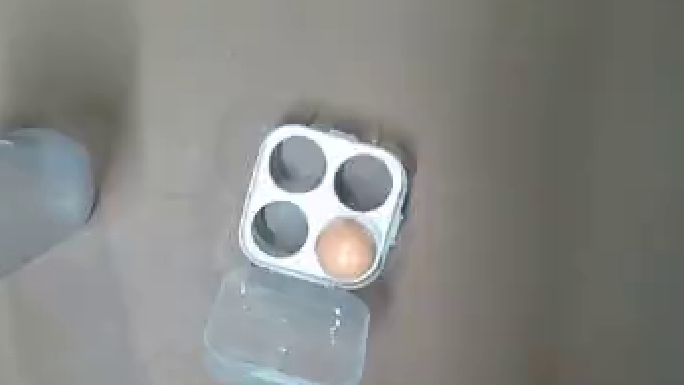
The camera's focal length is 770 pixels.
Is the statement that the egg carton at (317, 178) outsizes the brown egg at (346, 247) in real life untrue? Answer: no
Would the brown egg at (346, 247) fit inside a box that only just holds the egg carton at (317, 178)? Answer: yes
